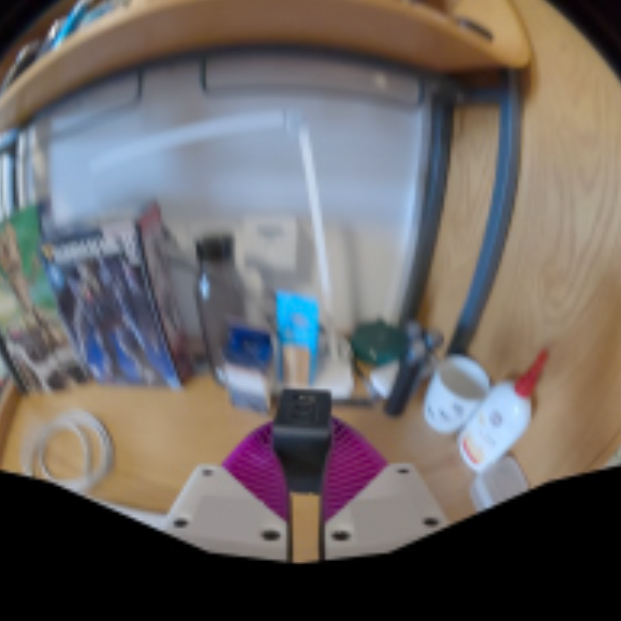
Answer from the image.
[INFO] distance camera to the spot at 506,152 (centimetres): 25.2
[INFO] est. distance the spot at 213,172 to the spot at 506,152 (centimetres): 45.8
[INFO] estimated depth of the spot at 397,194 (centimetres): 49.3
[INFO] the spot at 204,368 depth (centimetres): 49.1
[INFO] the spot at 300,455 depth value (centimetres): 11.7
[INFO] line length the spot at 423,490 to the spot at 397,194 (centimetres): 52.2
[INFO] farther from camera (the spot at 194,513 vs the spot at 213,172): spot at 213,172
